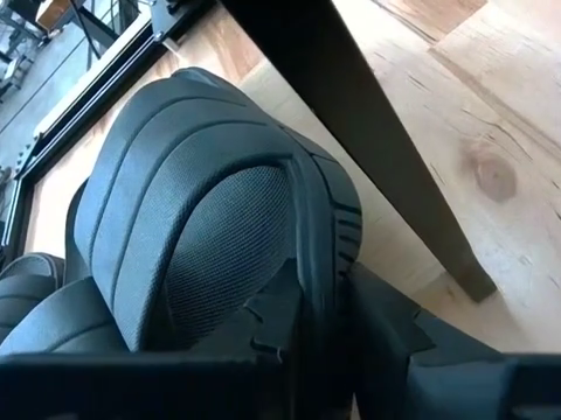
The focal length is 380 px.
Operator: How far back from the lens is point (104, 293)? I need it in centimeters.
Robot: 14.3
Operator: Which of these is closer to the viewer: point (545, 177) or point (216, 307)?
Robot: point (216, 307)
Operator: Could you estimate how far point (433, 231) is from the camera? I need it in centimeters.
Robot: 10.4
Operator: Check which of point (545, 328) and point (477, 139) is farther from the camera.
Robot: point (477, 139)
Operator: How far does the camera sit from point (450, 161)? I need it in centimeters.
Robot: 20.4
